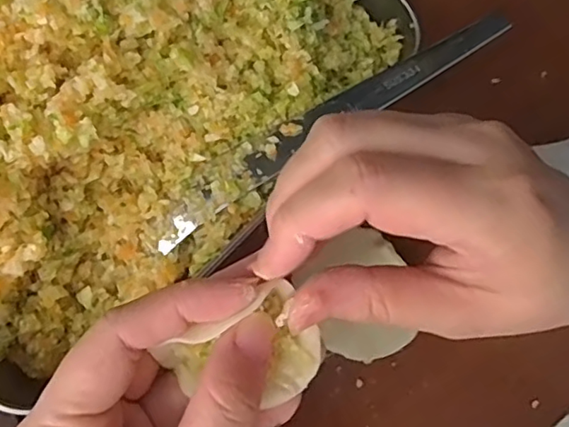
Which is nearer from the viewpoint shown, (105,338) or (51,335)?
(105,338)

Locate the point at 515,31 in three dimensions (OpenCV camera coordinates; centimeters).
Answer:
(13.2, -10.6, 33.6)

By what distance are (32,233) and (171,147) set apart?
7.0 centimetres

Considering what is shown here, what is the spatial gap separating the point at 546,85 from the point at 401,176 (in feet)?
0.699

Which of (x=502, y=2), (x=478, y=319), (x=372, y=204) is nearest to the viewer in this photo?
(x=372, y=204)

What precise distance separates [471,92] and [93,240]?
21.8 centimetres

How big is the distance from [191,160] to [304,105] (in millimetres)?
57

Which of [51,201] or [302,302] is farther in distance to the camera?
[51,201]

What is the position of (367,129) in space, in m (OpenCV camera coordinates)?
(0.025, -0.026, 0.175)

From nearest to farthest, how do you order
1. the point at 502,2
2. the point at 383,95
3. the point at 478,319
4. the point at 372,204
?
1. the point at 372,204
2. the point at 478,319
3. the point at 383,95
4. the point at 502,2

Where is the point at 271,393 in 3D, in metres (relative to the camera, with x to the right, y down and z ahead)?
(-0.005, 0.057, 0.193)

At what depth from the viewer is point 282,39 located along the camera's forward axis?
244mm

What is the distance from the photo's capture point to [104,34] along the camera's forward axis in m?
0.218

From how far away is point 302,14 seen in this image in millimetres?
248

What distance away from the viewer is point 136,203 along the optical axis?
243 mm

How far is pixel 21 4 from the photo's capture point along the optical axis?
202 mm

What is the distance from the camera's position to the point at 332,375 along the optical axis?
27.1 centimetres

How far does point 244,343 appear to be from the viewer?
0.182m

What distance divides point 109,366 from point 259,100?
126mm

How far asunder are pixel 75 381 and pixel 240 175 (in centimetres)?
11.0

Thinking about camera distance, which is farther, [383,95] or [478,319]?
[383,95]

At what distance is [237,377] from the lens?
0.565 ft

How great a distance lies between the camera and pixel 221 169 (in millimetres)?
247
